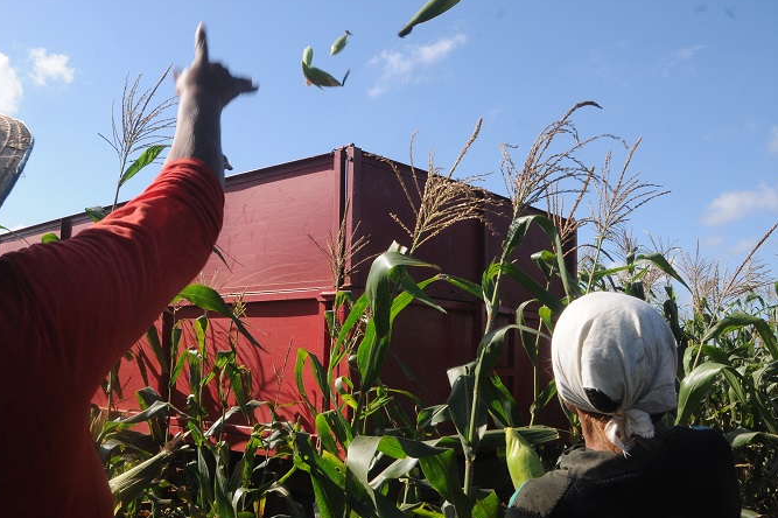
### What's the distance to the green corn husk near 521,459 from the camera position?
Approximately 2.04 m.

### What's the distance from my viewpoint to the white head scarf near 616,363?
Roughly 1.60 m from the viewpoint.

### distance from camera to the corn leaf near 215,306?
Close to 2.81 m.

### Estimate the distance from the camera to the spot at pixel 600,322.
It's roughly 1.62 m from the lens.

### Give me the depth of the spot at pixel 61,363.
About 1.27 m.

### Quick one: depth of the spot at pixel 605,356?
About 1.60 m.

